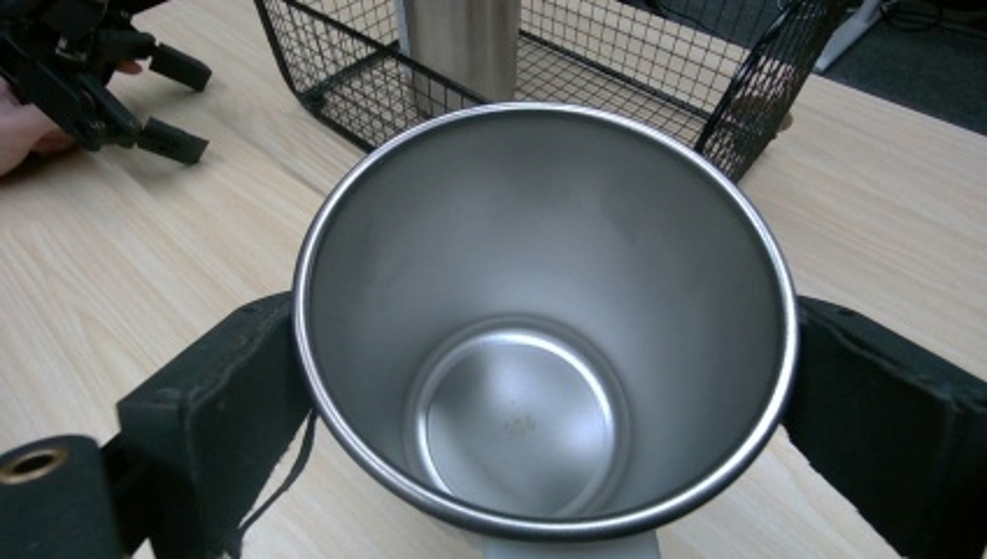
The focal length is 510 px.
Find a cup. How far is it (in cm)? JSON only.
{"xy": [545, 331], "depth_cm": 13.9}
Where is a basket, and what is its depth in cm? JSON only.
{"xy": [690, 64], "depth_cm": 46.0}
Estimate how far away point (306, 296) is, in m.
0.083
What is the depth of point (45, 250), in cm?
33.3
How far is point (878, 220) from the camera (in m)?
0.345
